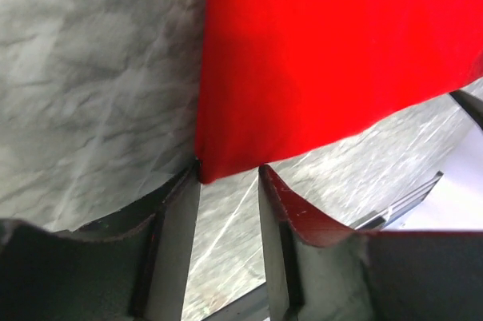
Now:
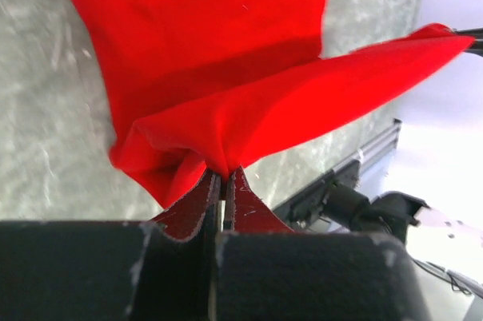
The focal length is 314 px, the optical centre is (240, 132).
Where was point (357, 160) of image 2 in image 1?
[383, 219]
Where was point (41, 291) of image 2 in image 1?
on the gripper
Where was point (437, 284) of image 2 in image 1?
out of view
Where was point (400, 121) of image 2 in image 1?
[442, 174]
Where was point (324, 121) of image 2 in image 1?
moved
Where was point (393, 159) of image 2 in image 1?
[416, 210]
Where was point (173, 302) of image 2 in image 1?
on the gripper
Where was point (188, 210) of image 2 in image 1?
on the gripper
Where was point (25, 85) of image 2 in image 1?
out of view
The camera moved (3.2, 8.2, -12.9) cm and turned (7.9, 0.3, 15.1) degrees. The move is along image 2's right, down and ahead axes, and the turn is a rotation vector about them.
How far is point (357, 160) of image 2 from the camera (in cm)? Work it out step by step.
In image 1: (383, 219)
Lens distortion: small
Without the rotation = (383, 219) rotated by (-7.9, -0.3, -15.1) degrees = (411, 224)
Disparity in y = 224 - 160 = 64 px
Pixels from centre = 224 - 132 = 92 px
Depth = (focal length * move down - pixels from centre * move ahead) / disparity = (314 * 8.2 - 92 * (-12.9)) / 64 = (2574.8 - (-1186.8)) / 64 = 3761.6 / 64 = 58.8 cm
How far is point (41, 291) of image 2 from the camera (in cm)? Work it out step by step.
In image 1: it moves with the camera, so can't triangulate
Estimated depth ~ 3.0 cm
